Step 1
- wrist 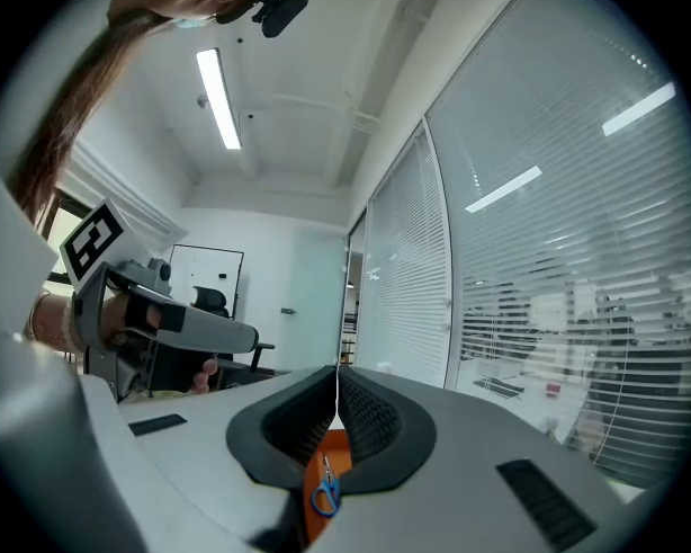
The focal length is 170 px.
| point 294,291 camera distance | 240cm |
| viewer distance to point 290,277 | 243cm |
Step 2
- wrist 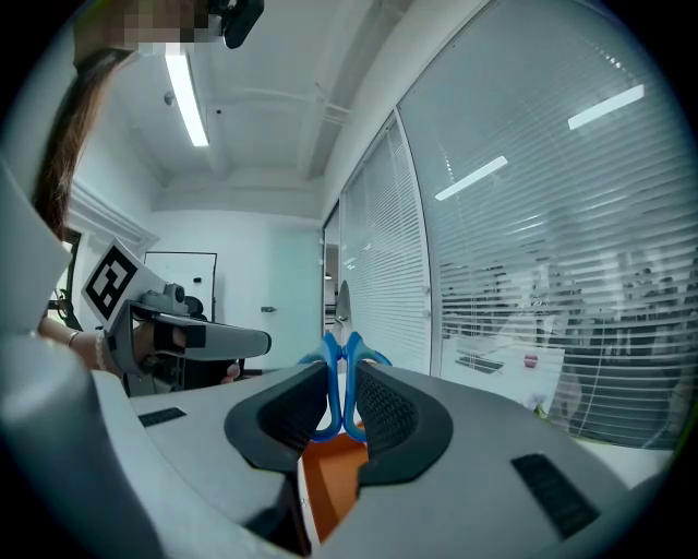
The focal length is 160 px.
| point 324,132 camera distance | 194cm |
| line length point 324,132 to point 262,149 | 103cm |
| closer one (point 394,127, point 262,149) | Point 394,127 |
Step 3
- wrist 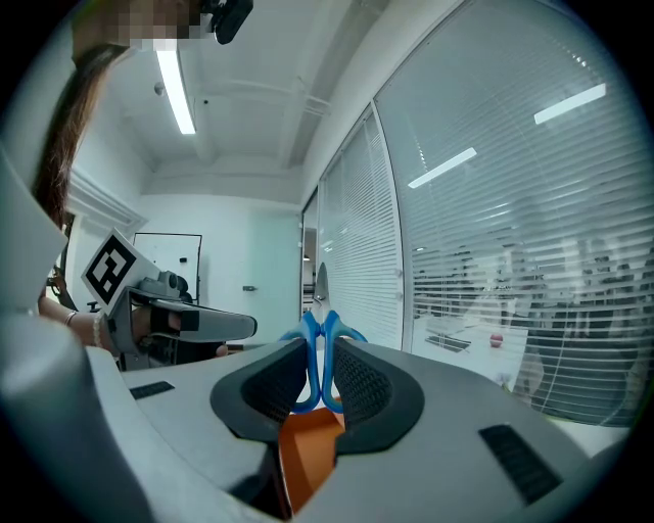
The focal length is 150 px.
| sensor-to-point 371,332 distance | 77cm |
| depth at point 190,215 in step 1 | 228cm |
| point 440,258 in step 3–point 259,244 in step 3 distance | 234cm |
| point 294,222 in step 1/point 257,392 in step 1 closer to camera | Point 257,392 in step 1 |
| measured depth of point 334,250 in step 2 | 261cm |
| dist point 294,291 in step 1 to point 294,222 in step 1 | 110cm |
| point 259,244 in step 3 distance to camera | 229cm |
